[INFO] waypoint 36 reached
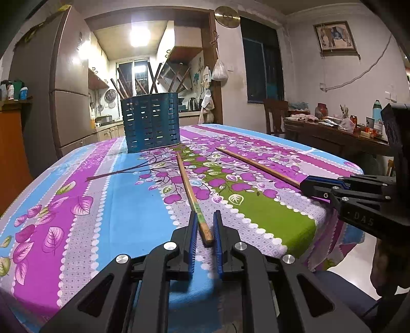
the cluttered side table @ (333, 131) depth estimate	66.4 cm.
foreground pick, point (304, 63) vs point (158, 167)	Point (158, 167).
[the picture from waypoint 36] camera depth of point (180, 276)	6.4 cm.
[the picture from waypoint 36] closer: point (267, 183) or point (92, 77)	Point (267, 183).
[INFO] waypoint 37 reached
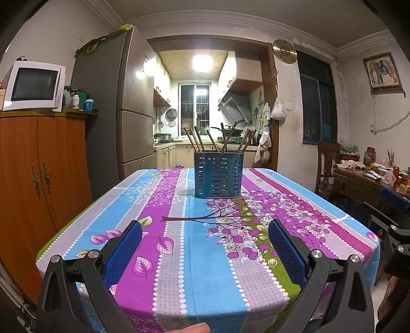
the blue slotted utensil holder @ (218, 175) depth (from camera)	46.0 cm.
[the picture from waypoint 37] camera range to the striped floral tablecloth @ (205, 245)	26.6 cm.
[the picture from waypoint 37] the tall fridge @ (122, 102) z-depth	82.5 cm.
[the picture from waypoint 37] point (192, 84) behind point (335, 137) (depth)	171.1 cm.
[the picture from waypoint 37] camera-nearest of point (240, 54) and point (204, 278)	Point (204, 278).
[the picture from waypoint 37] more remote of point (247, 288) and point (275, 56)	Point (275, 56).
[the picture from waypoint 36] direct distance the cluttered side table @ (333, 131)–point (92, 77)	297.9 cm.
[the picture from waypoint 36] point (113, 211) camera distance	14.7 cm.
